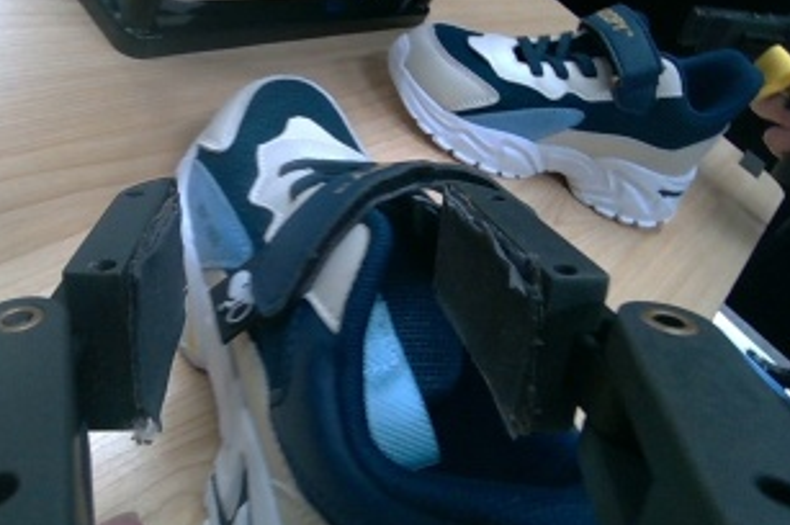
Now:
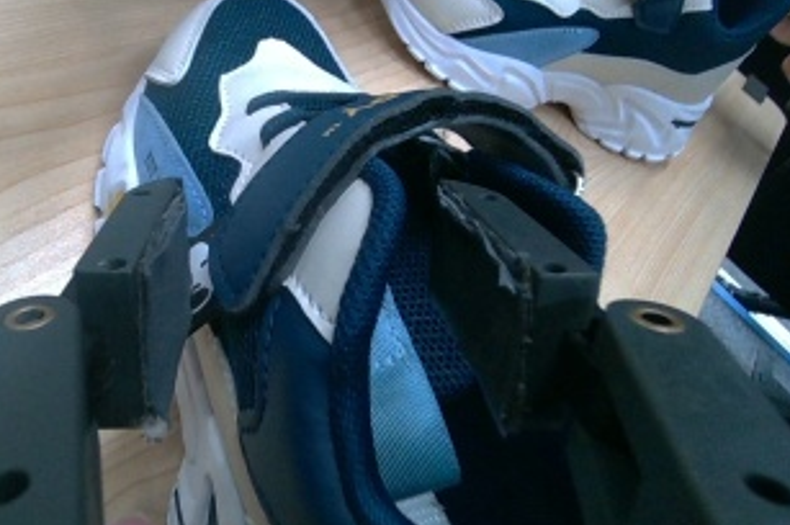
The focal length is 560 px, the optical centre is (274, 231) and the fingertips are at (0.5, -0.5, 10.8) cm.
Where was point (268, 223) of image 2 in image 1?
[294, 254]
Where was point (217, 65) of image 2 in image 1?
[256, 137]
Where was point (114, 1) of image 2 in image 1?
[171, 81]
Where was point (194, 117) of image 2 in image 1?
[237, 177]
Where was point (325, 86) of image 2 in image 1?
[341, 155]
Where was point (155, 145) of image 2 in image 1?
[206, 198]
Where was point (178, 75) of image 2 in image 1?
[226, 144]
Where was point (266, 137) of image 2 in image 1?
[293, 194]
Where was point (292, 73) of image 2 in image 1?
[315, 144]
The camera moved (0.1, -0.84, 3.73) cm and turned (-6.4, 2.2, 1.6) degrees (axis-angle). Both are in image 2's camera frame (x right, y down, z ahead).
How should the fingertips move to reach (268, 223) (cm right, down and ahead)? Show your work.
In image 1: (294, 254)
Lens distortion: small
Without the rotation = (294, 254) rotated by (6.4, -2.2, -1.6) degrees = (272, 191)
Disparity in y = 191 - 223 = -32 px
Pixels from centre = 191 - 231 = -40 px
Depth = (focal length · move down - pixels from centre · move ahead) / disparity = (560 · (-0.84) - (-40) · 3.73) / (-32) = (-470.4 - (-149.2)) / (-32) = -321.2 / (-32) = 10.0 cm
Right of the camera = (x - centre x) · depth / focal length = (268 - 274) · 10.0 / 560 = -0.1 cm
Down from the camera = (y - centre y) · depth / focal length = (223 - 231) · 10.0 / 560 = -0.1 cm
From the fingertips = (right, down, depth) - fingertips = (-0.1, -0.1, 10.0) - (0.5, -0.5, 10.8) = (-0.6, 0.4, -0.8) cm
Between the fingers? yes
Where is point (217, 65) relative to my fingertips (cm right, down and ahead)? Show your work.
In image 1: (256, 137)
Lens distortion: small
Without the rotation = (256, 137) rotated by (6.4, -2.2, -1.6) degrees = (230, 72)
Disparity in x = 230 - 217 = 13 px
Pixels from centre = 230 - 274 = -44 px
Depth = (focal length · move right - pixels from centre · move ahead) / disparity = (560 · 0.1 - (-44) · 3.73) / 13 = (56 - (-164.12)) / 13 = 220.12 / 13 = 16.9 cm
Right of the camera = (x - centre x) · depth / focal length = (217 - 274) · 16.9 / 560 = -1.7 cm
Down from the camera = (y - centre y) · depth / focal length = (65 - 231) · 16.9 / 560 = -5.0 cm
From the fingertips = (right, down, depth) - fingertips = (-1.7, -5.0, 16.9) - (0.5, -0.5, 10.8) = (-2.2, -4.5, 6.1) cm
Between the fingers? no
